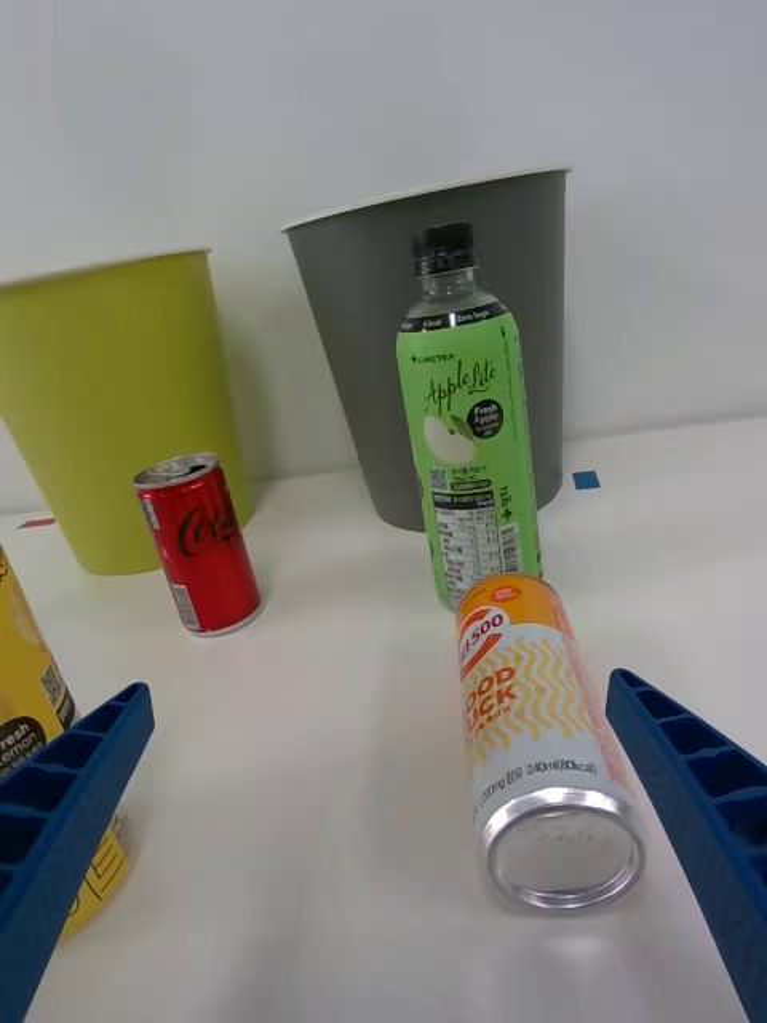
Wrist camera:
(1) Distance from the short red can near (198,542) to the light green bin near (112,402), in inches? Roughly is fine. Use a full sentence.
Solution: The real-world distance between the light green bin near (112,402) and the short red can near (198,542) is approximately 6 inches.
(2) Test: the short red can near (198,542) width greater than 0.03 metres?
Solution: yes
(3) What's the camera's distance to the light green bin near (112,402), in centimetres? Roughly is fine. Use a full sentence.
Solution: Along the camera's viewing axis, the light green bin near (112,402) is 45 centimetres out.
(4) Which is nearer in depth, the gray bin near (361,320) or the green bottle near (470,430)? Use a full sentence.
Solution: Between the gray bin near (361,320) and the green bottle near (470,430), the one more in the foreground is the green bottle.
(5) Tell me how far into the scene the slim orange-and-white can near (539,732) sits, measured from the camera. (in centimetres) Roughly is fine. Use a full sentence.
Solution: In this image, the depth of the slim orange-and-white can near (539,732) is roughly 20 centimetres.
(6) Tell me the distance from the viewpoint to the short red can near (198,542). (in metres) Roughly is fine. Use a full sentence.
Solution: The short red can near (198,542) has a depth from the camera of 0.37 metres.
